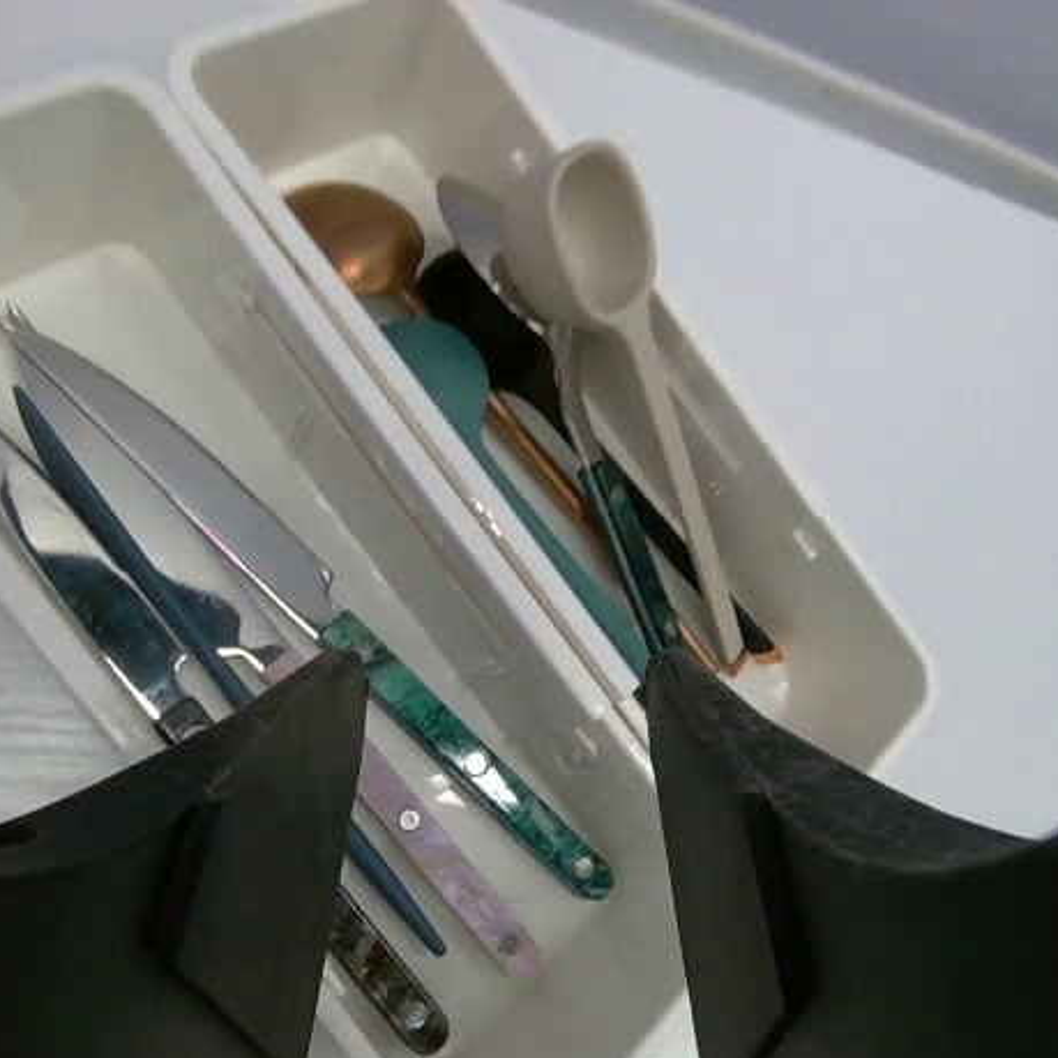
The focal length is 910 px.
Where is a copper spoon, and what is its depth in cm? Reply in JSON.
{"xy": [351, 233], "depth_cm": 27.6}
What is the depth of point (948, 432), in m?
0.40
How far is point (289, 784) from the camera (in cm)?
10.5
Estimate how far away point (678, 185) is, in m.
0.36
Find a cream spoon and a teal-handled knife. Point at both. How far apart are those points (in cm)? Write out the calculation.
Cream spoon: pixel (582, 213), depth ≈ 24.2 cm
Teal-handled knife: pixel (473, 750), depth ≈ 26.3 cm
Gap in the image plane ≈ 15.2 cm
Depth gap = 26.3 - 24.2 = 2.1 cm
Total distance = sqrt(gap in the image plane^2 + depth gap^2) = sqrt(15.2^2 + 2.1^2) = 15.3 cm
